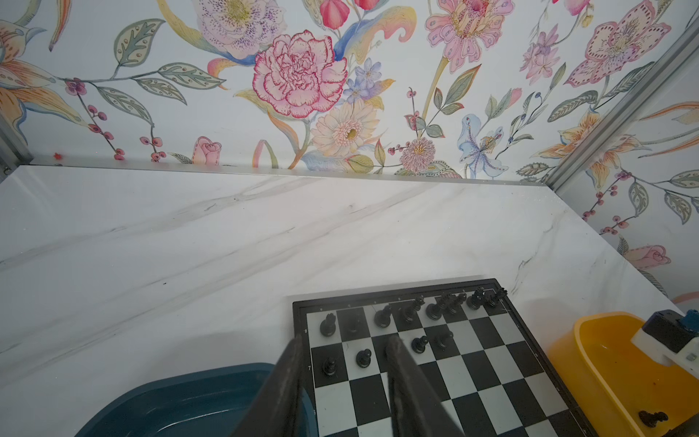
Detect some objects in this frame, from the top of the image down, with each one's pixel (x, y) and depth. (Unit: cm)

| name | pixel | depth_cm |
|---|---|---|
| black chess piece | [493, 298] | 35.6 |
| black chess piece | [474, 301] | 34.3 |
| black chess piece | [434, 311] | 32.0 |
| black chess piece | [409, 313] | 31.1 |
| black chess piece | [382, 319] | 29.7 |
| black chess piece | [353, 325] | 29.3 |
| black chess piece | [327, 327] | 27.8 |
| black chess piece | [441, 340] | 29.9 |
| black chess piece | [418, 345] | 28.6 |
| black chess piece | [363, 357] | 26.2 |
| black chess piece | [329, 367] | 25.0 |
| black and white chessboard | [485, 368] | 29.3 |
| yellow plastic bin | [611, 380] | 33.6 |
| dark blue plastic bin | [212, 403] | 22.5 |

